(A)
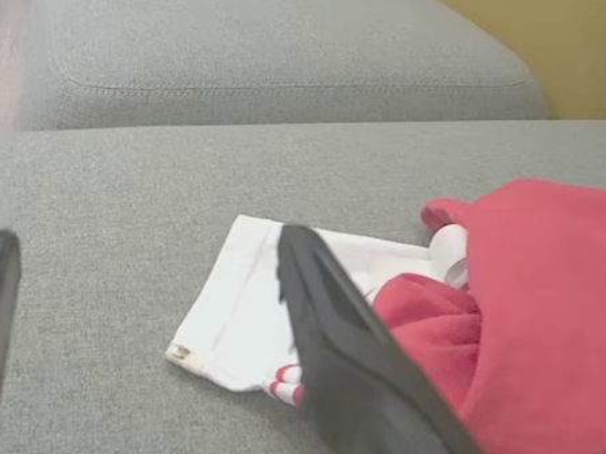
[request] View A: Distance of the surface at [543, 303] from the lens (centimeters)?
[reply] roughly 25.5 centimeters
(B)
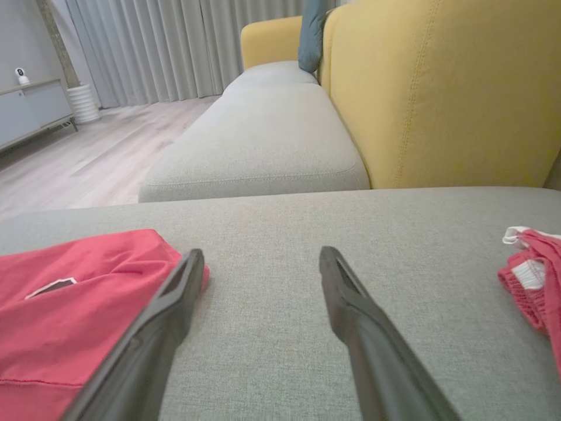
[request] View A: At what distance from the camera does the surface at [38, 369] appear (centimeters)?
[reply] roughly 26.0 centimeters
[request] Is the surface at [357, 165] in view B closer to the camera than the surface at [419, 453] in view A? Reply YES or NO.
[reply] NO
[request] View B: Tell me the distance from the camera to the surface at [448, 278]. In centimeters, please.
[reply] roughly 29.2 centimeters
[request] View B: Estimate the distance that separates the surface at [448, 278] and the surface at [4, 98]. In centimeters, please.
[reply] roughly 302.0 centimeters
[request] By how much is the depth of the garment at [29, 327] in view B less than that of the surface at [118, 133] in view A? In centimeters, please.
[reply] 25.5 centimeters
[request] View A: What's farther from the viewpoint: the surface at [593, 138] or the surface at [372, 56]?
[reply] the surface at [372, 56]
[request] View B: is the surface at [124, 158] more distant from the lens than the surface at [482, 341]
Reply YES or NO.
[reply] YES
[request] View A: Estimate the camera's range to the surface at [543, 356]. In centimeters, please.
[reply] roughly 23.0 centimeters
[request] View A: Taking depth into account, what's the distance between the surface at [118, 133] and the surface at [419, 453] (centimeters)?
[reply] roughly 42.7 centimeters
